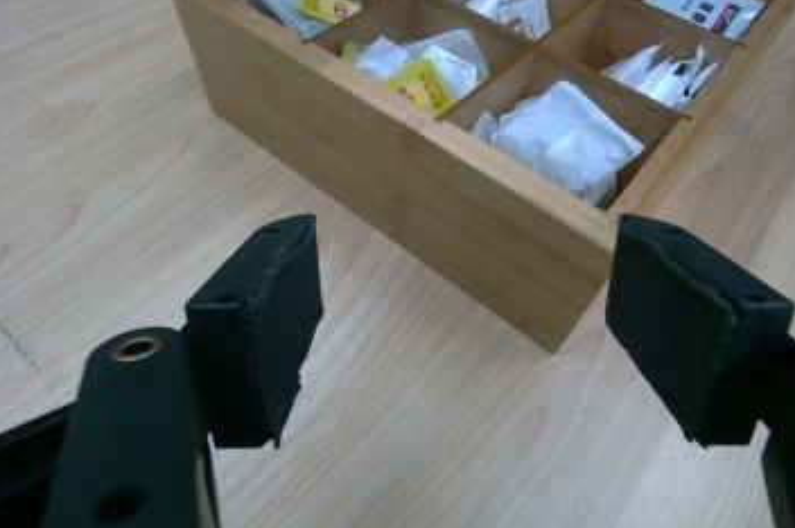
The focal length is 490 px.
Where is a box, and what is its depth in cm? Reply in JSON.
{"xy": [495, 226], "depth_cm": 17.9}
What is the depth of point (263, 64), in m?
0.209
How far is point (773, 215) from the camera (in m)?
0.267
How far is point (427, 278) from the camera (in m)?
0.227
